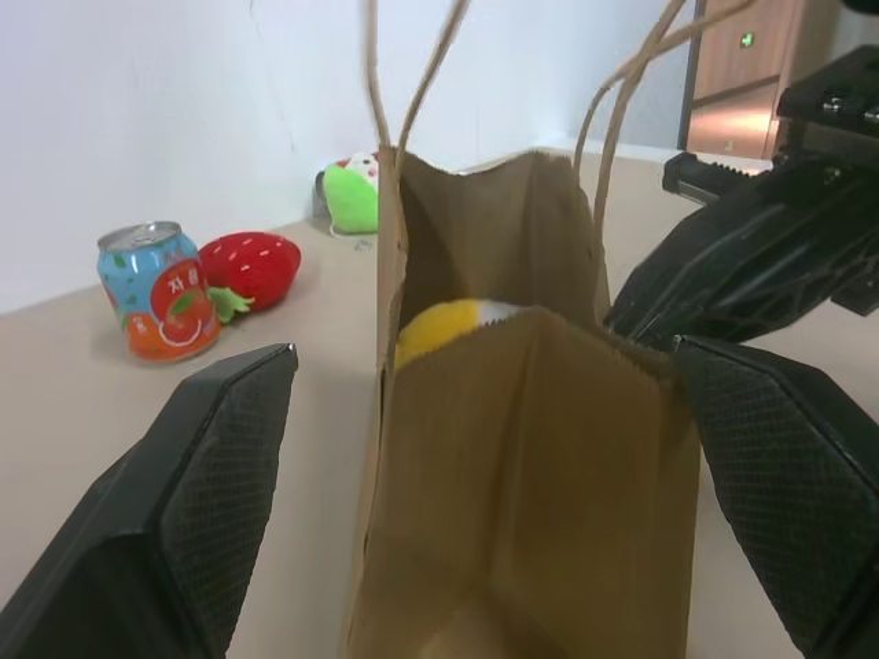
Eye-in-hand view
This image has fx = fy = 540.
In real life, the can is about 10.1 cm long.
